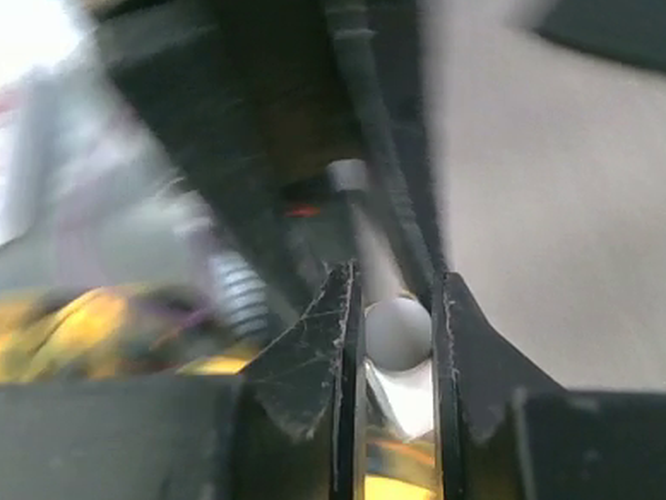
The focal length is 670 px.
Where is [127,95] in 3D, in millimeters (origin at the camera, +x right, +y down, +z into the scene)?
(-39, -30, 131)

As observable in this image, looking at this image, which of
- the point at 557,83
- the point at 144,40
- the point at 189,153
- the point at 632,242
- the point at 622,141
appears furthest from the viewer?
the point at 557,83

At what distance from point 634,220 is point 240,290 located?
286 mm

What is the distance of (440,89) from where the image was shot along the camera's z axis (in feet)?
1.72

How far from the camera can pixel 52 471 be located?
0.113 ft

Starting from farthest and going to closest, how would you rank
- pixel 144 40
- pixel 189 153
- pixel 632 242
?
pixel 632 242
pixel 189 153
pixel 144 40

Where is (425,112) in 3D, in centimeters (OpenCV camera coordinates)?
(2.1, -3.1, 15.0)

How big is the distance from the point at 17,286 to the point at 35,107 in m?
0.18

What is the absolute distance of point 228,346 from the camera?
1.541 feet

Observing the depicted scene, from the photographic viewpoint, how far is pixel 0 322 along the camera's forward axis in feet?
1.81

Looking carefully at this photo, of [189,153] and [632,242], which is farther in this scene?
[632,242]

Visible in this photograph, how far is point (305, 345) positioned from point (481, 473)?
0.05 meters

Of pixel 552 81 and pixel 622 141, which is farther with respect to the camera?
pixel 552 81

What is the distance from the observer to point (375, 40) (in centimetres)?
15.0

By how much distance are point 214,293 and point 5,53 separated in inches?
16.52

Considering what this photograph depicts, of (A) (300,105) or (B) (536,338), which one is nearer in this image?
(A) (300,105)

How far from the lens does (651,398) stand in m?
0.03

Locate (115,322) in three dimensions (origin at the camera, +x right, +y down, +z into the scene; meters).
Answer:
(-0.149, 0.049, 0.492)

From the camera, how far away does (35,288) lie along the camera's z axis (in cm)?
66.2

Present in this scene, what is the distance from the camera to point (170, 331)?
482mm

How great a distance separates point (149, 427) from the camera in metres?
0.04

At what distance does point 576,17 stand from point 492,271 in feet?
0.67

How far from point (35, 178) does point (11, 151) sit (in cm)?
3.6
